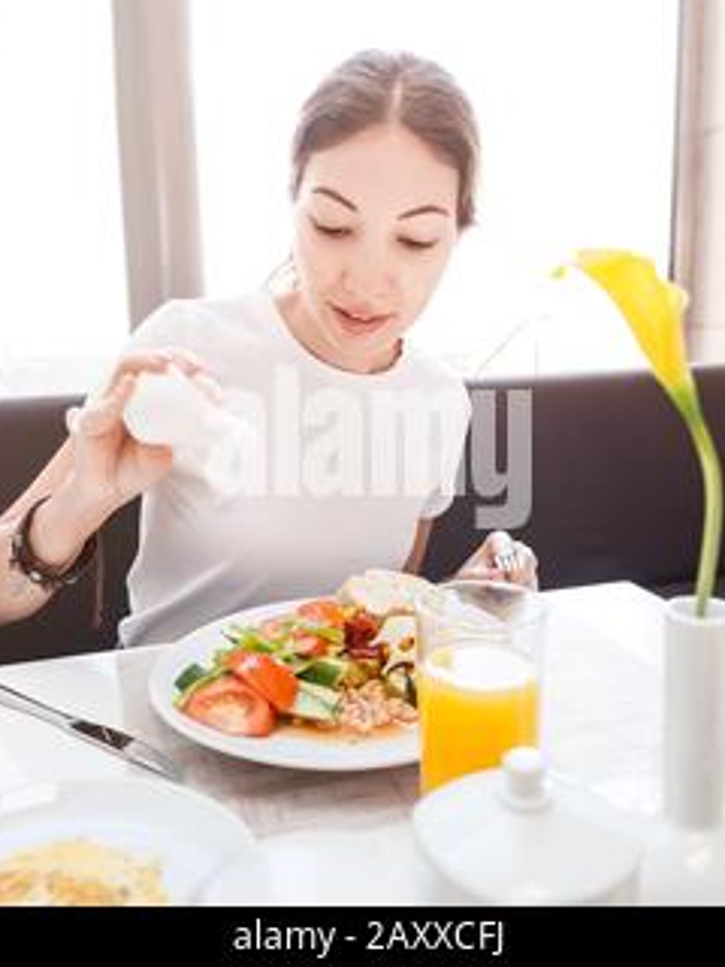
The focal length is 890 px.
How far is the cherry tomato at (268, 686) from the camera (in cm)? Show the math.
Edges: (232, 655), (293, 705)
Real size ≈ 6.7 cm
Apparent size = sqrt((293 - 232)^2 + (705 - 655)^2) = 79 px
Depth = focal length * real size / apparent size = 890 * 6.7 / 79 = 75.5 cm
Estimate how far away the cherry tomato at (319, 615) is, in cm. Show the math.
Edges: (298, 609), (345, 619)
Real size ≈ 5.0 cm
Apparent size = sqrt((345 - 298)^2 + (619 - 609)^2) = 48 px
Depth = focal length * real size / apparent size = 890 * 5.0 / 48 = 92.7 cm
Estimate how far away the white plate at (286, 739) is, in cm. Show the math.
Edges: (152, 708), (414, 708)
Real size ≈ 20.4 cm
Apparent size = 414 - 152 = 262 px
Depth = focal length * real size / apparent size = 890 * 20.4 / 262 = 69.3 cm
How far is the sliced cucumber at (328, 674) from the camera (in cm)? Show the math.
Edges: (304, 665), (350, 678)
Real size ≈ 4.2 cm
Apparent size = sqrt((350 - 304)^2 + (678 - 665)^2) = 48 px
Depth = focal length * real size / apparent size = 890 * 4.2 / 48 = 77.9 cm
